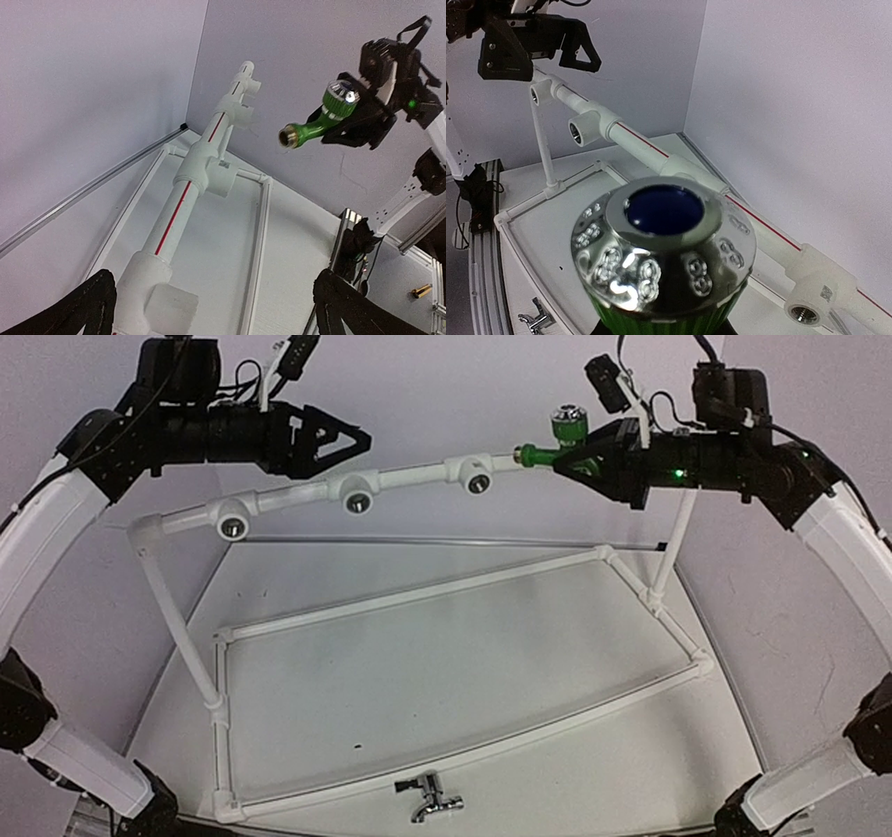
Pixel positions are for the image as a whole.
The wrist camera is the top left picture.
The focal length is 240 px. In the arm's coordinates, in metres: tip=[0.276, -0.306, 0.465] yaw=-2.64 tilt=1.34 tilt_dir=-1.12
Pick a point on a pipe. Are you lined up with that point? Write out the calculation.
Pipe: pixel (182, 192)
Where the gripper would land if lowered vertically: (196, 317)
Offset right in the picture ≈ -0.019 m
Offset up in the picture ≈ 0.111 m
Picture right, in the arm's axes = (cos(yaw), sin(yaw)) = (cos(-2.64), sin(-2.64)) = (-0.877, -0.481)
Picture up, in the arm's axes = (-sin(yaw), cos(yaw)) = (0.481, -0.877)
Move = offset right × picture right + offset up × picture up = -0.019 × (-0.877, -0.481) + 0.111 × (0.481, -0.877) = (0.070, -0.088) m
New position = tip + move = (0.276, -0.306) + (0.070, -0.088) = (0.346, -0.394) m
Length of the move = √(0.070² + (-0.088)²) = 0.112 m
Lined up (within 0.02 m)? 0.112 ≥ 0.02, so no
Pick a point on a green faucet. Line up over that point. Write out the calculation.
Green faucet: pixel (315, 124)
Where the gripper would land if lowered vertically: (196, 317)
Offset right in the picture ≈ 0.113 m
Offset up in the picture ≈ 0.181 m
Picture right, in the arm's axes = (cos(yaw), sin(yaw)) = (cos(-2.64), sin(-2.64)) = (-0.877, -0.481)
Picture up, in the arm's axes = (-sin(yaw), cos(yaw)) = (0.481, -0.877)
Move = offset right × picture right + offset up × picture up = 0.113 × (-0.877, -0.481) + 0.181 × (0.481, -0.877) = (-0.012, -0.213) m
New position = tip + move = (0.276, -0.306) + (-0.012, -0.213) = (0.264, -0.519) m
Length of the move = √((-0.012)² + (-0.213)²) = 0.213 m
Already lined up (within 0.02 m)? 0.213 ≥ 0.02, so no
